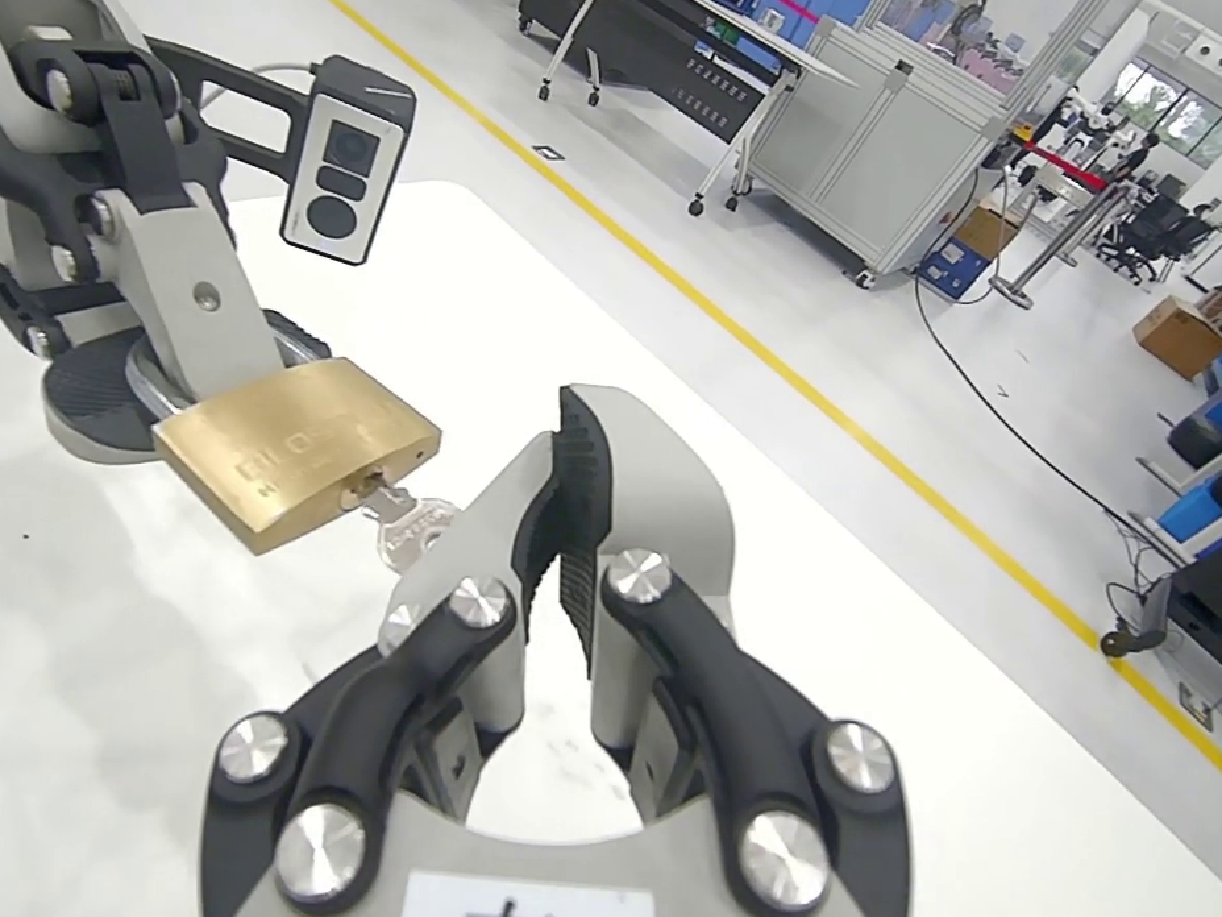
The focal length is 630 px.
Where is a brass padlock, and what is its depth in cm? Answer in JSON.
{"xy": [298, 445], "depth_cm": 12.3}
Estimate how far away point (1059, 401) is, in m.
2.562
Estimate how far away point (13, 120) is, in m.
0.127
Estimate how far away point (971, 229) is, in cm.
281.1
